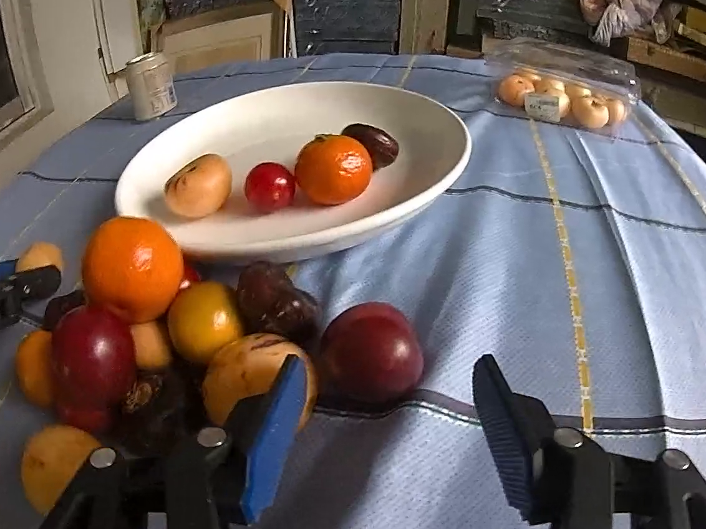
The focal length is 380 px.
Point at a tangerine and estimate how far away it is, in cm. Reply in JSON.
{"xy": [333, 169], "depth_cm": 21.2}
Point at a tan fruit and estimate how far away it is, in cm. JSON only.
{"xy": [246, 366], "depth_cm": 12.4}
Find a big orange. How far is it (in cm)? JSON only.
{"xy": [132, 262], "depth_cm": 12.5}
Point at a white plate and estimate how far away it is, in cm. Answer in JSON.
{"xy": [267, 124], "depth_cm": 32.9}
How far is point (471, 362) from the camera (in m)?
0.158
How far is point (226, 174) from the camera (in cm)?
21.8
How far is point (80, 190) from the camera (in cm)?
29.3
